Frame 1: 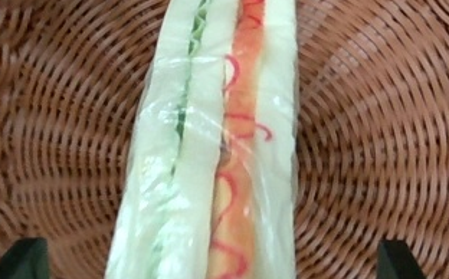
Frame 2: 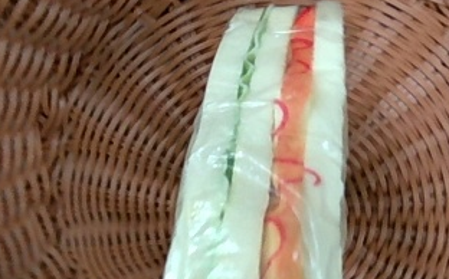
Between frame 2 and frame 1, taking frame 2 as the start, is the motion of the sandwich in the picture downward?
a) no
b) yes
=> a)
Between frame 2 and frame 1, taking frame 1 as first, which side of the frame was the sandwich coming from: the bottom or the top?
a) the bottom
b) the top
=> b)
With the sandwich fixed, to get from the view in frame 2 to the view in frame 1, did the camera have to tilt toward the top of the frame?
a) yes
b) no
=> b)
